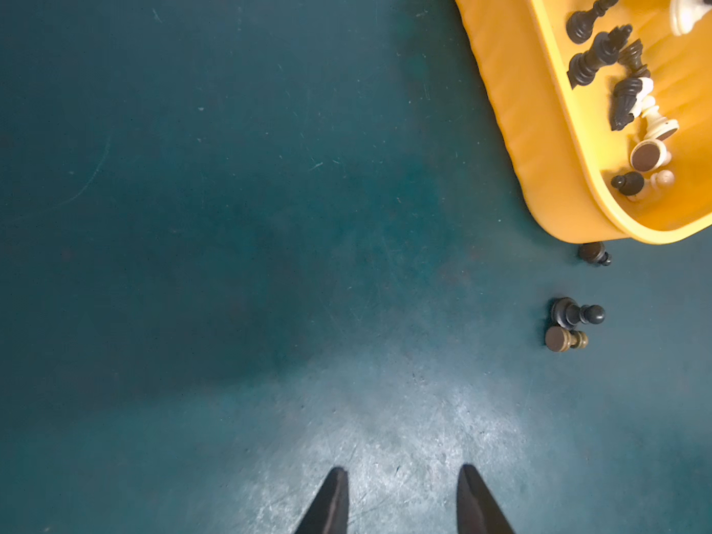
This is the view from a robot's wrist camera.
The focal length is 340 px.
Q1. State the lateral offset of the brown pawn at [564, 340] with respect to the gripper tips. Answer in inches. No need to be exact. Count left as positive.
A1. -4

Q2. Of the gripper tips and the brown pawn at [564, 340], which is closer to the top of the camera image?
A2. the brown pawn at [564, 340]

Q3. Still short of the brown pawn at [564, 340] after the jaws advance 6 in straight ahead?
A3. no

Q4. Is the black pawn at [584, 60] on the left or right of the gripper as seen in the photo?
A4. right

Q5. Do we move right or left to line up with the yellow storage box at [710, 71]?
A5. right

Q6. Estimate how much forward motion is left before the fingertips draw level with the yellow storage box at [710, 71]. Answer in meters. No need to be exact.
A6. 0.21

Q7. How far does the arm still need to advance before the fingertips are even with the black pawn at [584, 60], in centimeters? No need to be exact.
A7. 17

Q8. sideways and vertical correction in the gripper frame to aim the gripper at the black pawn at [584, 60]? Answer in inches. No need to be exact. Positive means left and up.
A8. (-4, 4)

